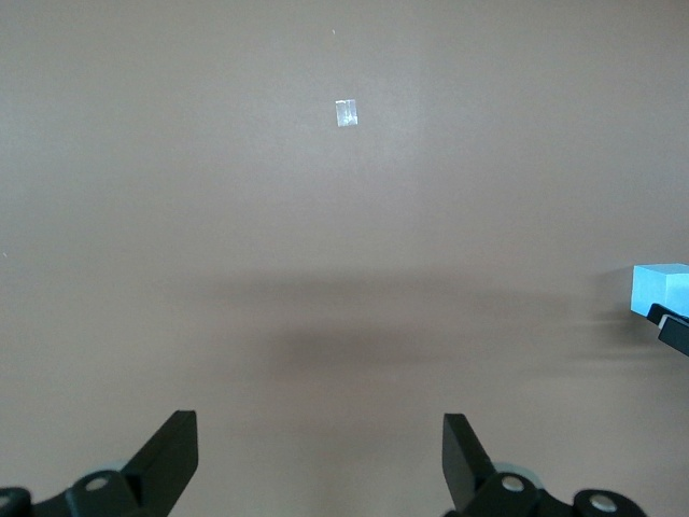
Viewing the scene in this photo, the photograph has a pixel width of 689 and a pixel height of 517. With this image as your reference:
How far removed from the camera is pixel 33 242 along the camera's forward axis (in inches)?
21.27

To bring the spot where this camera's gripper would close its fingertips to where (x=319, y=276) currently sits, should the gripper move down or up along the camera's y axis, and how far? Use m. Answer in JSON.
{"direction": "up", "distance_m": 0.045}

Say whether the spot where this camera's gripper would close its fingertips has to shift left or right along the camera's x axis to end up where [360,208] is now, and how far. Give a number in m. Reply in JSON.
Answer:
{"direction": "right", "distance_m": 0.026}

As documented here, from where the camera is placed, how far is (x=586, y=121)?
19.91 inches

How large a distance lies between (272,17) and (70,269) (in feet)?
1.350

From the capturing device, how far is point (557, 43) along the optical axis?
0.488 m

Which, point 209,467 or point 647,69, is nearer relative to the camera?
point 647,69

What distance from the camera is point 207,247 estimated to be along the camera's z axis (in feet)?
1.772

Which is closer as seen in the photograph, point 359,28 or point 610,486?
point 359,28

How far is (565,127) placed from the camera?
507 mm

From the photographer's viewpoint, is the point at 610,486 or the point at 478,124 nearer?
the point at 478,124

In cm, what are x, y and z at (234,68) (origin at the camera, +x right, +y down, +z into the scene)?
(-13.6, -23.3, 49.7)

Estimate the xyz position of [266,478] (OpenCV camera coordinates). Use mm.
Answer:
(-119, 315, 606)

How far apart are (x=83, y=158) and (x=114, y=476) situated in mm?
527

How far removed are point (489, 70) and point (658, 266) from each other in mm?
331

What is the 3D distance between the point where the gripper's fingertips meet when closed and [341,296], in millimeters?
388

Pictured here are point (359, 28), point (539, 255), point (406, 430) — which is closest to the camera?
point (359, 28)

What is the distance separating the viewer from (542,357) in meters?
0.566

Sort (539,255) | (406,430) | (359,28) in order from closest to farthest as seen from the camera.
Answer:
(359,28)
(539,255)
(406,430)

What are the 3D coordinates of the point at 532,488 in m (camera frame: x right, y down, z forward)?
(0.046, 0.056, 0.103)

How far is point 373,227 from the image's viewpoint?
53.3 cm

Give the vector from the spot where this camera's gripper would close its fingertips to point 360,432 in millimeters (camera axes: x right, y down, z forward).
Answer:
(28, 178, 426)

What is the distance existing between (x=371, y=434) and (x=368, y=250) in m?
0.265

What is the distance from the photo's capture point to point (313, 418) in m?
0.587

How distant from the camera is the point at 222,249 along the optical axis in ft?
1.773

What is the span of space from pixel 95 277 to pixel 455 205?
0.481 meters

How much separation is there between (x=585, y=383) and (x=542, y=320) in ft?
0.378
